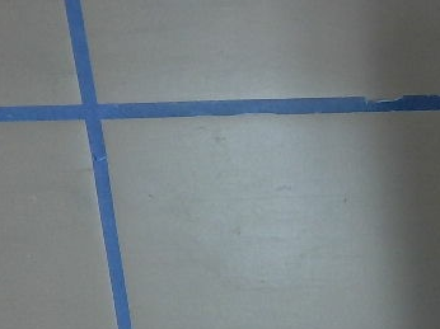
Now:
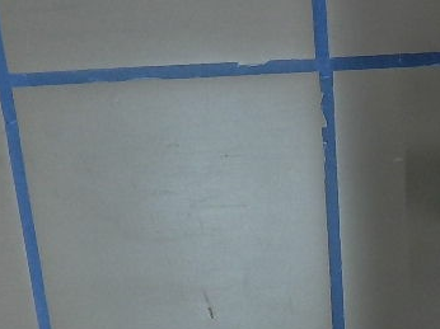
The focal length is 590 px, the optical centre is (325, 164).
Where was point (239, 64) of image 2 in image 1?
[367, 99]
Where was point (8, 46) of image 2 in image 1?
[97, 72]
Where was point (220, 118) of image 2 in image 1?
[341, 160]
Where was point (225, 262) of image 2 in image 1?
[336, 316]
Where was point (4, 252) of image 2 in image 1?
[89, 297]
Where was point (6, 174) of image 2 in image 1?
[93, 215]
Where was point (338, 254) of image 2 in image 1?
out of view
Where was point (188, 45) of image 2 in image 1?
[309, 75]
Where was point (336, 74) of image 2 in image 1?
out of view
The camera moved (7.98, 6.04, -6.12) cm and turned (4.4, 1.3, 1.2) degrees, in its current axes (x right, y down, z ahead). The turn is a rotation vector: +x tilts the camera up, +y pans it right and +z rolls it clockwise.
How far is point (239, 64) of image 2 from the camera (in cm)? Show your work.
In image 1: (367, 99)
Lens distortion: small
With the camera's turn undone = (367, 99) rotated by (-4.4, -1.3, -1.2) degrees = (352, 144)
Shift in x = 352 − 239 = 113 px
Pixels from centre = 352 − 325 = 27 px
Depth = (focal length × move right − pixels from centre × move ahead) ÷ shift = (590 × 7.98 − 27 × (-6.12)) ÷ 113 = (4708.2 − (-165.24)) ÷ 113 = 4873.44 ÷ 113 = 43.1 cm
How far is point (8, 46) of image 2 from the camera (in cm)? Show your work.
In image 1: (97, 72)
Lens distortion: small
With the camera's turn undone = (97, 72) rotated by (-4.4, -1.3, -1.2) degrees = (82, 122)
Shift in y = 122 − 46 = 76 px
Pixels from centre = 122 − 164 = -42 px
Depth = (focal length × move down − pixels from centre × move ahead) ÷ shift = (590 × 6.04 − (-42) × (-6.12)) ÷ 76 = (3563.6 − 257.04) ÷ 76 = 3306.56 ÷ 76 = 43.5 cm
